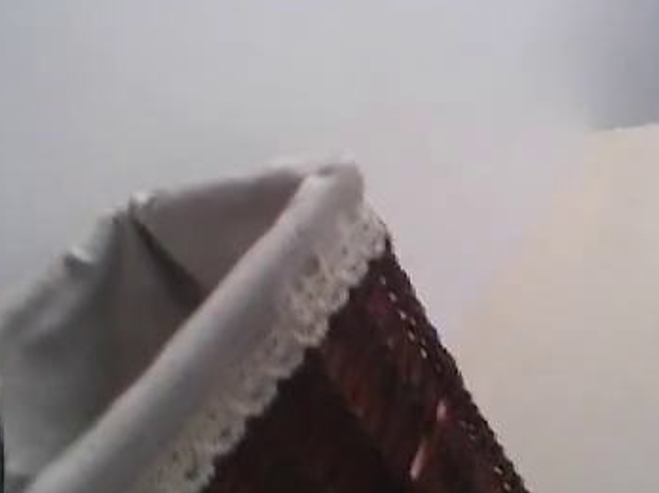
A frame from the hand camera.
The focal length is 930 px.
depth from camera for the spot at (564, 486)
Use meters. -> 0.748 m
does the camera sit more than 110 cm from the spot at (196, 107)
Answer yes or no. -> No
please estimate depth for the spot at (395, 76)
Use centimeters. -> 93.8 cm
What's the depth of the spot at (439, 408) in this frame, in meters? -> 0.541 m
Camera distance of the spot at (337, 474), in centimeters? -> 48.0 cm
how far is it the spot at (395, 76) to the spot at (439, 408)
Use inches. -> 18.8 in
